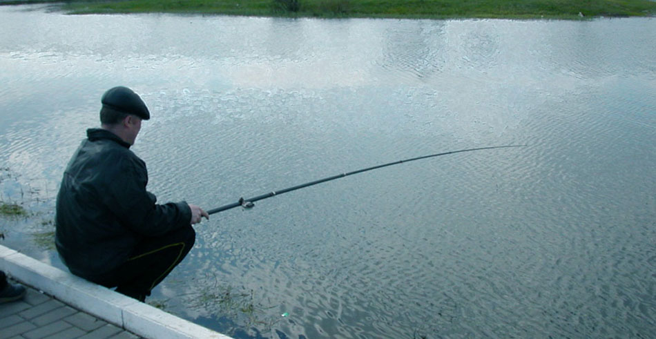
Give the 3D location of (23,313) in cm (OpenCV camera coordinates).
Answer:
(-186, 88, 397)

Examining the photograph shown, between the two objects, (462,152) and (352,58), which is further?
(352,58)

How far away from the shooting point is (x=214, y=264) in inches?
237

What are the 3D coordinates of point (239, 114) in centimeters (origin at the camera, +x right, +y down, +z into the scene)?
(-152, -94, 1123)

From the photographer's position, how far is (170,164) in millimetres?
8695

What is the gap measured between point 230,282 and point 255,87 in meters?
8.40

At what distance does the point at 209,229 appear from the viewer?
6.74 m

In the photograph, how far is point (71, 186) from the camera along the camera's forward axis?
3734 millimetres

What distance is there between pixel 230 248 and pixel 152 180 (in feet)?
7.32

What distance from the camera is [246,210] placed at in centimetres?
722

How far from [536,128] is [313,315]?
20.9ft

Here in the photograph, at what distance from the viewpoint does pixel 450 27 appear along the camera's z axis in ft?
86.3

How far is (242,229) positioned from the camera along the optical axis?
22.1 feet

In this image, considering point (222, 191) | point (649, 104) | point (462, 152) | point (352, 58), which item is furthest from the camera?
point (352, 58)

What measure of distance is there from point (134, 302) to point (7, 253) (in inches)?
55.8

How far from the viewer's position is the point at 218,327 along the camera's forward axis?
4.98 metres

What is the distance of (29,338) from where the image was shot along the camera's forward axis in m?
3.69

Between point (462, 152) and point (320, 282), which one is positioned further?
point (462, 152)

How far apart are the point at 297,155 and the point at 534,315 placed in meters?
4.57

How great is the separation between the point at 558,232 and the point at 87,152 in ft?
15.9

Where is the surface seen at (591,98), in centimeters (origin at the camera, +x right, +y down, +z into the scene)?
(509, -137, 1258)

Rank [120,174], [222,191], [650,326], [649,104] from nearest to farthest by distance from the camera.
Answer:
[120,174], [650,326], [222,191], [649,104]

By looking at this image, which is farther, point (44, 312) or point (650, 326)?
point (650, 326)
